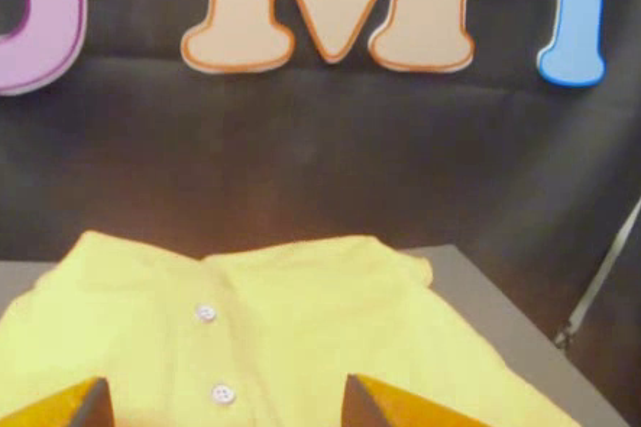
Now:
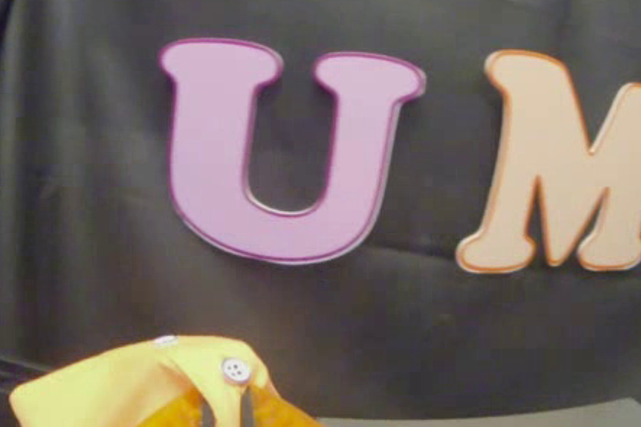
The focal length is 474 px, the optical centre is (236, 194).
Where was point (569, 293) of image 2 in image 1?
[373, 101]
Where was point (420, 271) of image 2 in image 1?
[159, 80]
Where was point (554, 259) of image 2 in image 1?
[331, 54]
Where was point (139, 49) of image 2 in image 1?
out of view
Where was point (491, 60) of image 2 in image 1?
out of view
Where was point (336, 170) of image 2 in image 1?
out of view
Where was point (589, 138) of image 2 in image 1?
out of view
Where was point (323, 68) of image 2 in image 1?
out of view
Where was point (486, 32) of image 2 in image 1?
out of view
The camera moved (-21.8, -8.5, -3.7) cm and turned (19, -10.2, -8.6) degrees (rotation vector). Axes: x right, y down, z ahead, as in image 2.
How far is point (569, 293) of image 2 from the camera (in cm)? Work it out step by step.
Same point in image 1: (373, 101)
Lens distortion: too large to triangulate
Estimated depth ≈ 51.8 cm
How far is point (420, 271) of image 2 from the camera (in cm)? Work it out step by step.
Same point in image 1: (159, 80)
Lens distortion: too large to triangulate
Estimated depth ≈ 54.9 cm
